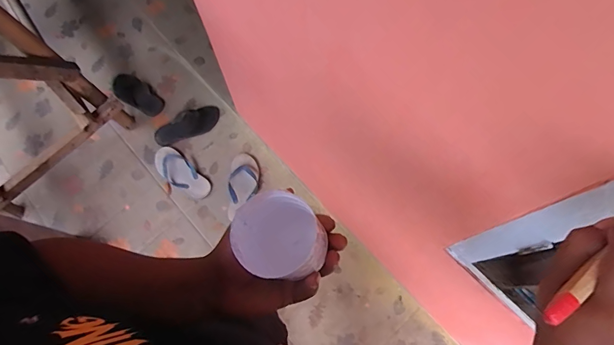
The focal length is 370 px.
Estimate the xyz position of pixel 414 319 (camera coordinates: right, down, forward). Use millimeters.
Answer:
(349, 476, 1202)

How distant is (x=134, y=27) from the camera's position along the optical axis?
1547 mm

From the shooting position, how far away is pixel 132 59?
58.70 inches

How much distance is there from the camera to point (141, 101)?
1439mm

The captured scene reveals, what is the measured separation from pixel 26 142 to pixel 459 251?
1.459m

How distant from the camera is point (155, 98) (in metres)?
1.429

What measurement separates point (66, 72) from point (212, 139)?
0.513 meters

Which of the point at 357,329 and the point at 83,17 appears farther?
the point at 83,17

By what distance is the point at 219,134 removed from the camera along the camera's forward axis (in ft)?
4.621

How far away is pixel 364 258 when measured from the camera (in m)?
1.279

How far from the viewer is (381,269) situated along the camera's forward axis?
126.8 cm

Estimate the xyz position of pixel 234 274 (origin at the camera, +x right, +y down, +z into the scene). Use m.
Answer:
(-0.071, 0.100, 0.363)

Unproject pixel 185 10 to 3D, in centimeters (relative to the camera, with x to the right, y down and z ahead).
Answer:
(-50.9, -67.8, 155.0)

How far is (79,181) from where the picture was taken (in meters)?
1.351

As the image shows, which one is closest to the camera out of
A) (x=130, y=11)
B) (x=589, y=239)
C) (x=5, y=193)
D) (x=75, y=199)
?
(x=589, y=239)

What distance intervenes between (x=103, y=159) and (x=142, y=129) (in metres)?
0.180

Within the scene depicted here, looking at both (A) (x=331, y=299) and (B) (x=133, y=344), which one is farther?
(A) (x=331, y=299)

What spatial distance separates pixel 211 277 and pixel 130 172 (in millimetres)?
1137

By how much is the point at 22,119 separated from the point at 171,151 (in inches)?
24.02

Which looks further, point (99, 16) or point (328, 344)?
point (99, 16)

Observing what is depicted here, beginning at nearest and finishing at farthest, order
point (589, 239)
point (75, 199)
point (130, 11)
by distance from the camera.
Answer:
point (589, 239) < point (75, 199) < point (130, 11)

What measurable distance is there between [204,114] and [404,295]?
38.35 inches

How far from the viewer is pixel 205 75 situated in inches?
58.10
